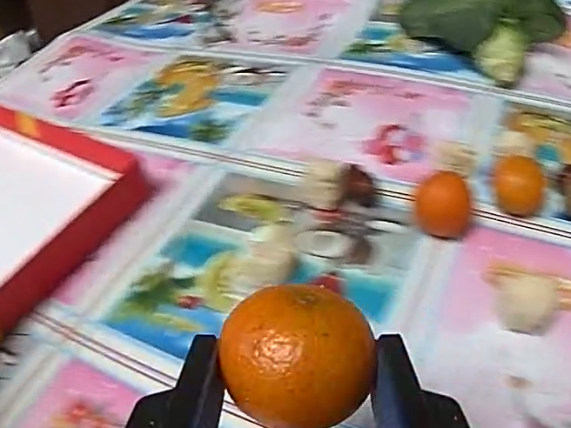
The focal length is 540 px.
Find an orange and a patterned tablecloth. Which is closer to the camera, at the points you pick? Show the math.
Orange: pixel (298, 368), depth ≈ 9.5 cm
Patterned tablecloth: pixel (561, 340), depth ≈ 20.1 cm
Depths: 9.5 < 20.1
Answer: orange
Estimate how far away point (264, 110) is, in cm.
36.2
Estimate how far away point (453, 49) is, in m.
0.417
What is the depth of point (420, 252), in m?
0.247
